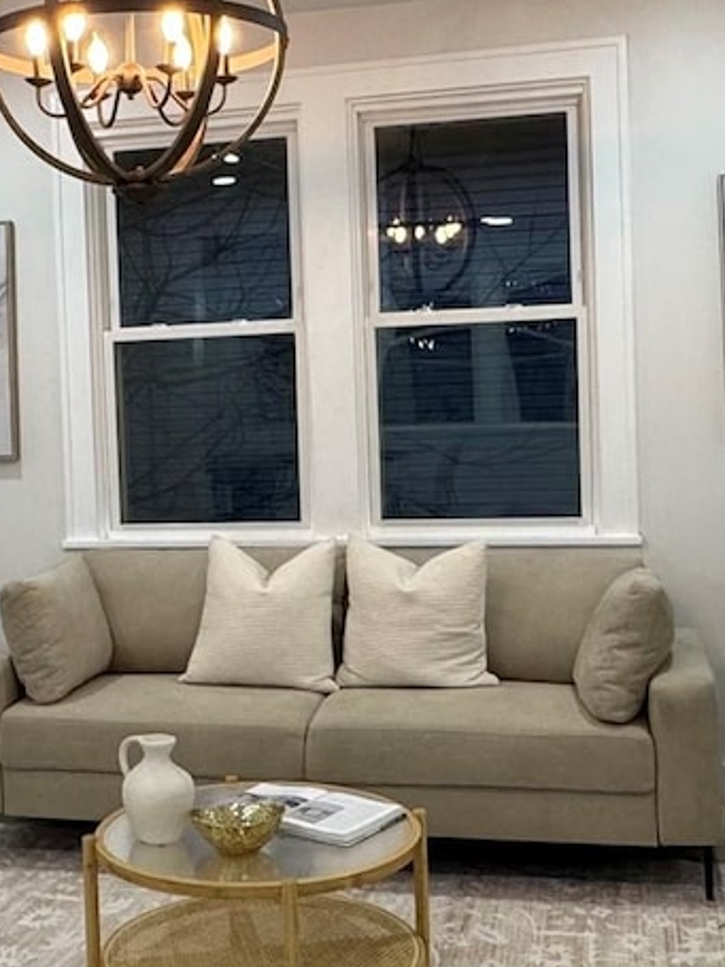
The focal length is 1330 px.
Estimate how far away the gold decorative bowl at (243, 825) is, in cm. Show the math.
Endpoints: (194, 826), (284, 809)
True span ≈ 19.6 cm
Span in the image = sqrt((284 - 194)^2 + (826 - 809)^2) = 92 px
Distance from the camera = focal length * true span / span in the image = 1330 * 19.6 / 92 = 283.3 cm
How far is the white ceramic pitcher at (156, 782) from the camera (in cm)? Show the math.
Endpoints: (156, 733), (156, 845)
True span ≈ 25.2 cm
Span in the image = 845 - 733 = 112 px
Distance from the camera = focal length * true span / span in the image = 1330 * 25.2 / 112 = 299.2 cm
